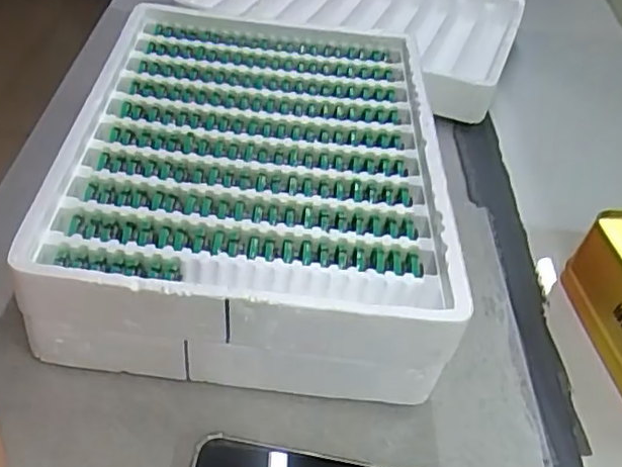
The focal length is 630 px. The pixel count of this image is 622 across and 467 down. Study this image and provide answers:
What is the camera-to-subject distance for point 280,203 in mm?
404

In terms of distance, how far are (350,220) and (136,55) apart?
0.248 meters

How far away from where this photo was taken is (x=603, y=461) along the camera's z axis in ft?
1.275

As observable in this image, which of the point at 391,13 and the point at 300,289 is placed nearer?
the point at 300,289

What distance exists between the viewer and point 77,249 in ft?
1.126

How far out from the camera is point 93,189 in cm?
38.5

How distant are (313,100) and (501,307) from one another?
21.1cm

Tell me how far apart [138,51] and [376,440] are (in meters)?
0.363

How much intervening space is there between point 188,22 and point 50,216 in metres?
0.273

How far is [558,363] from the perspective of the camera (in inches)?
17.35

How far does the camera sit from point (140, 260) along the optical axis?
1.136 feet

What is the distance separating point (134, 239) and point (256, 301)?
0.090 metres

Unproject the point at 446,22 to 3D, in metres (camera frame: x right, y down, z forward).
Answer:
(0.153, -0.241, 0.788)

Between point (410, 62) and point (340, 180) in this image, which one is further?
point (410, 62)

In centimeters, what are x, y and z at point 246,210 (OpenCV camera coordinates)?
(-4.1, -1.4, 39.8)

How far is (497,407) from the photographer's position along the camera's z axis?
40.5cm

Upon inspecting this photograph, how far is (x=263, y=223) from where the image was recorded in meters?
0.384

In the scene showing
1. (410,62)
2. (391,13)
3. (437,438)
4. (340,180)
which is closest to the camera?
(437,438)

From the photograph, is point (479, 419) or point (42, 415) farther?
point (479, 419)

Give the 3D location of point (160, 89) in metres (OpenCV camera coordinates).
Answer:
(-0.116, -0.110, 0.487)

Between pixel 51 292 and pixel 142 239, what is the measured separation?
65 millimetres

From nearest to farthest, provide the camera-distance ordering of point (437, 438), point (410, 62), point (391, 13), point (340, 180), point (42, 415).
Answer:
1. point (42, 415)
2. point (437, 438)
3. point (340, 180)
4. point (410, 62)
5. point (391, 13)

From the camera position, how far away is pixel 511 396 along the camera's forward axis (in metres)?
0.413
